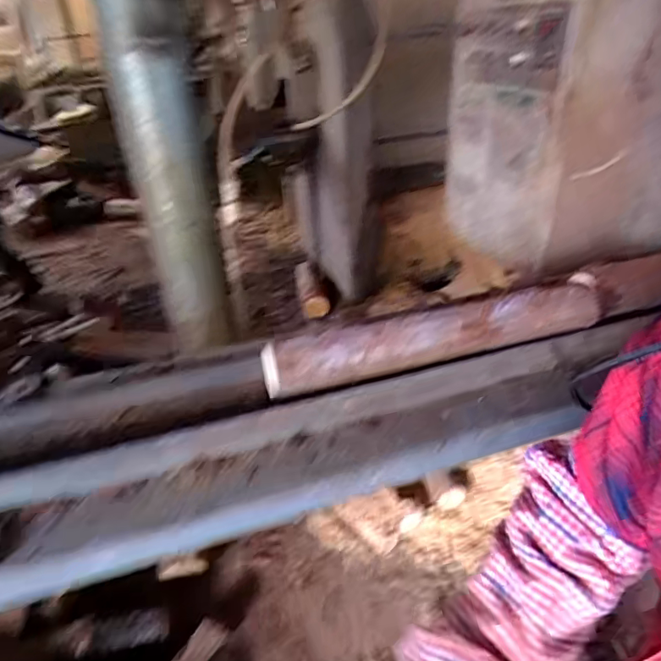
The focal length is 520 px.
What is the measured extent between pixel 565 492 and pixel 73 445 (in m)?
0.61

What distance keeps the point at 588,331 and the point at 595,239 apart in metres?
0.38

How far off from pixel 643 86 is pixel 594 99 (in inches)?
3.68

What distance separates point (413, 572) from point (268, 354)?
1087mm

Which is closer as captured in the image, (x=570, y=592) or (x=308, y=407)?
(x=570, y=592)

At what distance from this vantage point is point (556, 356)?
0.76 metres

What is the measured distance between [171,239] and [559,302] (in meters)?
0.85

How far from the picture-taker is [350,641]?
1.33m

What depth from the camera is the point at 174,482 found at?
1.931 ft

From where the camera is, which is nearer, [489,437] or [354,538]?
[489,437]

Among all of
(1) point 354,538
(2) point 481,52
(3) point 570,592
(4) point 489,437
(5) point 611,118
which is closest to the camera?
(3) point 570,592

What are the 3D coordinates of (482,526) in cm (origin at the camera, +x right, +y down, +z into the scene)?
(46.5, 59.8, 159.0)

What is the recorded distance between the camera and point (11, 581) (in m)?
0.50

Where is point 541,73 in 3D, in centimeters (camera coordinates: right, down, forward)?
(39.1, -47.7, 97.9)

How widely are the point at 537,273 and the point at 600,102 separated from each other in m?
0.35

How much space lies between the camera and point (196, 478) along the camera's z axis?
593 millimetres

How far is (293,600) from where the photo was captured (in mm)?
1418

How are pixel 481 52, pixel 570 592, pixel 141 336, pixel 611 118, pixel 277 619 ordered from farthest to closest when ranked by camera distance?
pixel 141 336, pixel 277 619, pixel 481 52, pixel 611 118, pixel 570 592

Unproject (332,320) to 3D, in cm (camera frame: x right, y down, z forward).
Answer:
(0.9, -5.6, 288.7)

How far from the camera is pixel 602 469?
333 mm

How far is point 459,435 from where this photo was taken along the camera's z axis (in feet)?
2.09

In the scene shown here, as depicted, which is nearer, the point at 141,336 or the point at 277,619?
the point at 277,619

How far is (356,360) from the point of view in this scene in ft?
2.30
